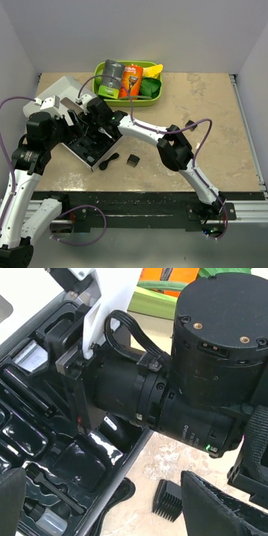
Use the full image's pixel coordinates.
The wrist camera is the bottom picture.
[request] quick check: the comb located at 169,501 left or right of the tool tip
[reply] Right.
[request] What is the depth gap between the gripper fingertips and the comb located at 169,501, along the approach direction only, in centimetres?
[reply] About 12.4 centimetres.
